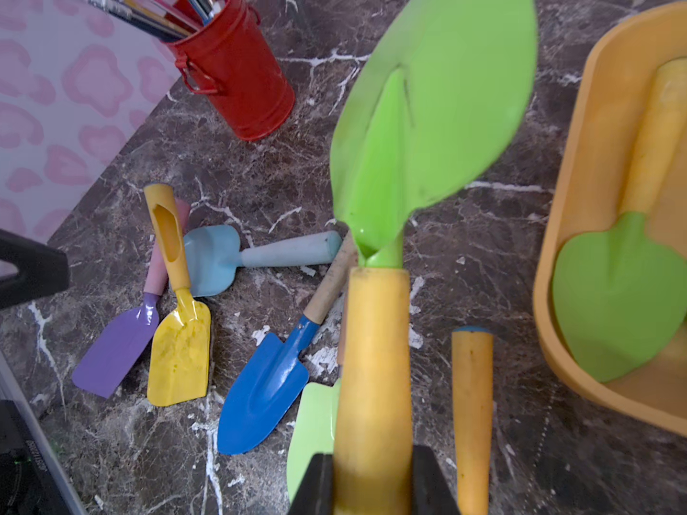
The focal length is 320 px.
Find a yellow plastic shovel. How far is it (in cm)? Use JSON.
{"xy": [178, 375], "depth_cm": 30.6}
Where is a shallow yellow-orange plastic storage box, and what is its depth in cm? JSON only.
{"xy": [676, 393], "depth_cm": 18.1}
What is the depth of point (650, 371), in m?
0.189
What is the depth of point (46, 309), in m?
0.411
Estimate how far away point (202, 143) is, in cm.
43.3
